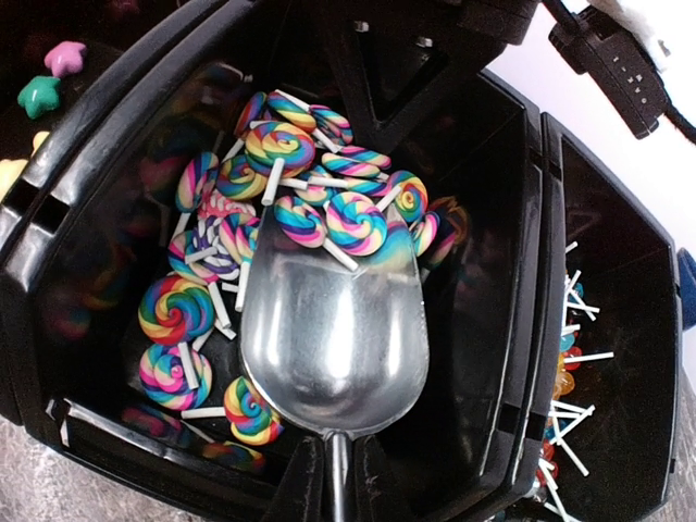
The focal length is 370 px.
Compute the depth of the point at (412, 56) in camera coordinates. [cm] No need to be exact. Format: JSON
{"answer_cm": 12}

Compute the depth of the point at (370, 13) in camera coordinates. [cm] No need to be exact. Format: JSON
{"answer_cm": 10}

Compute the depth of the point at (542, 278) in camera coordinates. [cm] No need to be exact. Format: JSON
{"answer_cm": 9}

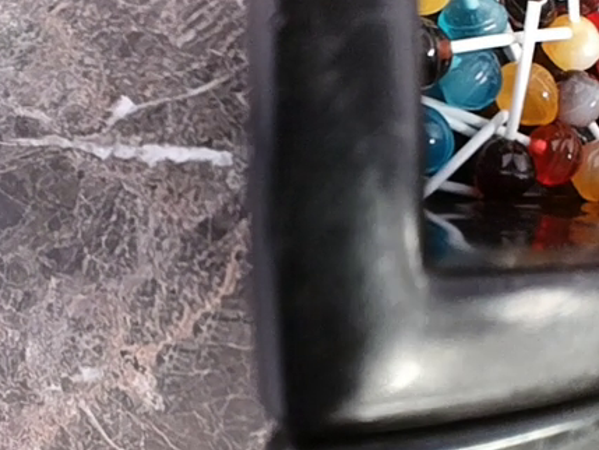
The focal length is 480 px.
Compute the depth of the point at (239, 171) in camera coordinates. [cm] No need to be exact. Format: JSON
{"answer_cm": 15}

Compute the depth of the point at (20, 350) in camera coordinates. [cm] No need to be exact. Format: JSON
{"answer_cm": 17}

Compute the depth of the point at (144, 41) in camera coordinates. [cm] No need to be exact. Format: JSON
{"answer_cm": 14}

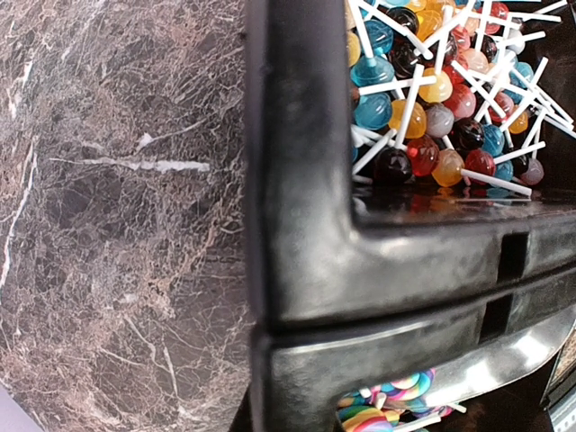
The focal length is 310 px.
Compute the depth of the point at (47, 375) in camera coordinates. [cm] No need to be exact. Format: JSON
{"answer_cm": 20}

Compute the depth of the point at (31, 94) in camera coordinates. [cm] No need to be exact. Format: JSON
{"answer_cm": 16}

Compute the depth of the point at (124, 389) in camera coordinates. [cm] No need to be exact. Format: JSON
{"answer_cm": 20}

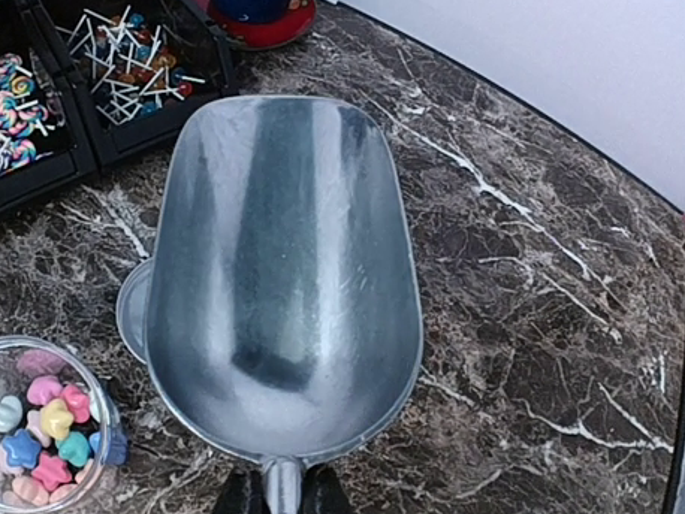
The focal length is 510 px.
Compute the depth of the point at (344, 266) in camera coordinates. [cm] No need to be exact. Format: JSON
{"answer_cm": 13}

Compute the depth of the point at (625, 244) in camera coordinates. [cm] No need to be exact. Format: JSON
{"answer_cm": 49}

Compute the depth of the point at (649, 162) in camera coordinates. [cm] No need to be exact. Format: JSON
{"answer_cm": 54}

